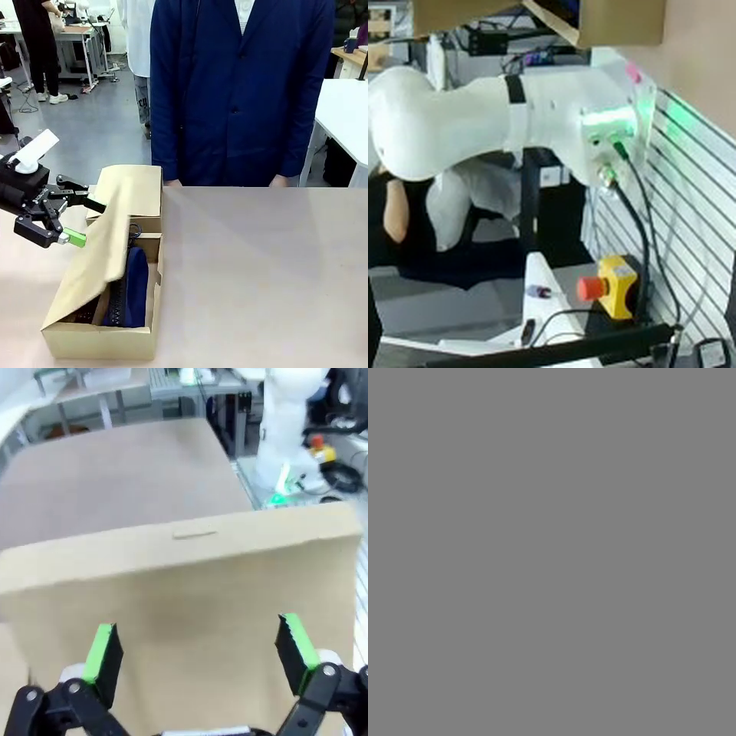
Estimate the distance from the camera to the spot at x=726, y=30. 19.0 in.
Please determine how far apart the spot at x=508, y=266 and the spot at x=726, y=30 are. 117.2 in.
What is the distance between the camera and the spot at x=465, y=92? 35.6 in.
Tell me how much more distant the spot at x=638, y=266 is than the spot at x=666, y=50. 16.9 in.
